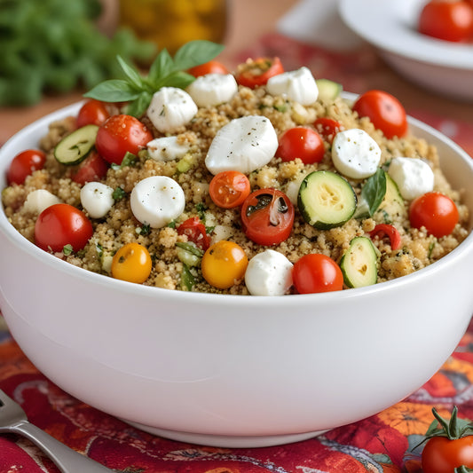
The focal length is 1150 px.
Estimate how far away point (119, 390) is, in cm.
52.8
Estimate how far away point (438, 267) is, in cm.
52.1
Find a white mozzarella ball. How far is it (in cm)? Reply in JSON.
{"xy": [242, 145], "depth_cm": 55.5}
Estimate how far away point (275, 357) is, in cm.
50.2
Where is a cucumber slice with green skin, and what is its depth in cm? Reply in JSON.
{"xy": [326, 200], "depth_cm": 54.2}
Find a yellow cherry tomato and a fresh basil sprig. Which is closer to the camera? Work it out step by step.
Yellow cherry tomato: at (224, 264), depth ≈ 51.6 cm
Fresh basil sprig: at (155, 75), depth ≈ 61.9 cm
Comparison: 51.6 < 61.9
Closer to the camera: yellow cherry tomato
